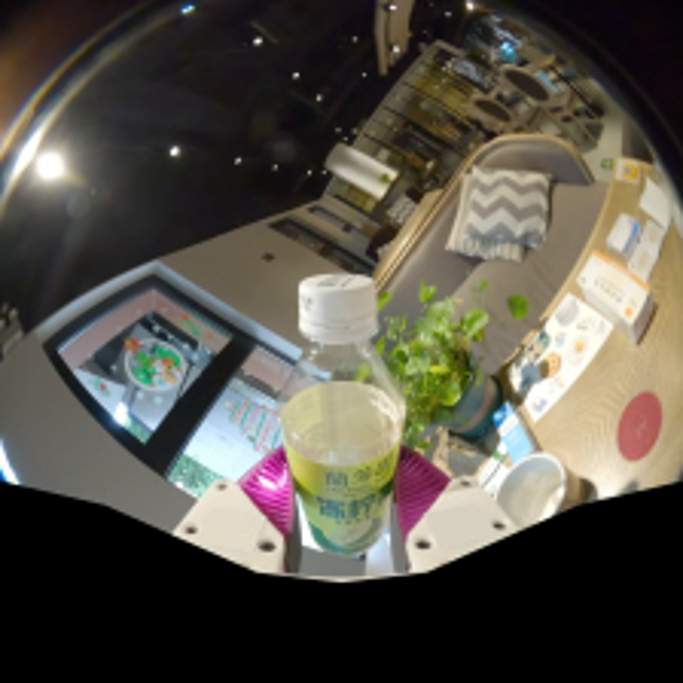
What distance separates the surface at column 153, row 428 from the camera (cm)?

92.5 cm

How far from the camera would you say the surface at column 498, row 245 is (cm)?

94.7 cm

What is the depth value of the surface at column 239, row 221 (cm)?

274.1 cm

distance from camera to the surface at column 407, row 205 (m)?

3.319 m

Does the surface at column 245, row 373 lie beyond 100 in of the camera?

no

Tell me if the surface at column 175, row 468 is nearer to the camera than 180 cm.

yes

